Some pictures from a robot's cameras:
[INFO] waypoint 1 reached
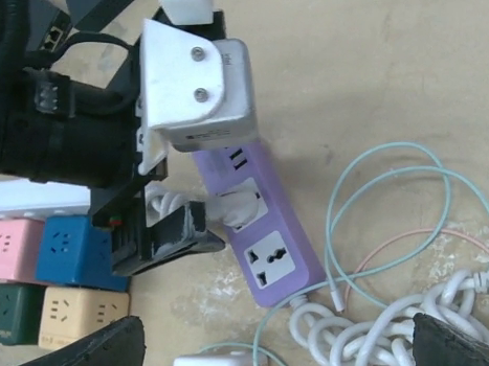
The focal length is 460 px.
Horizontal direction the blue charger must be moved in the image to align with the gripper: right.
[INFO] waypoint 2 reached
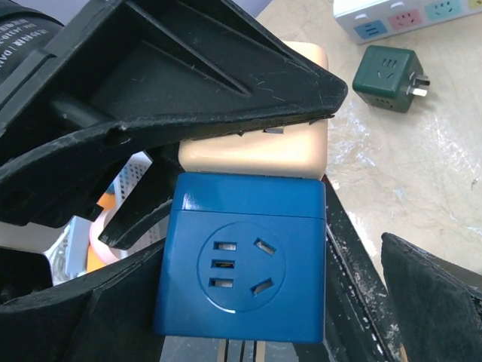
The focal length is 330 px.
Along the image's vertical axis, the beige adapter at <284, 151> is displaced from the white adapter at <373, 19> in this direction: down.
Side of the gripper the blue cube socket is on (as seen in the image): left
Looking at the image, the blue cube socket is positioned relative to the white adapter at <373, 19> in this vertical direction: down.
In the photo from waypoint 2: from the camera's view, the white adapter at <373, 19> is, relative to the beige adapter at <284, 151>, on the right.
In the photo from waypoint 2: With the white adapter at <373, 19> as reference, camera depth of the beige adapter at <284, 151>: closer.
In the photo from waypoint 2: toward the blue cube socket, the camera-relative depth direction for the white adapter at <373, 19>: closer
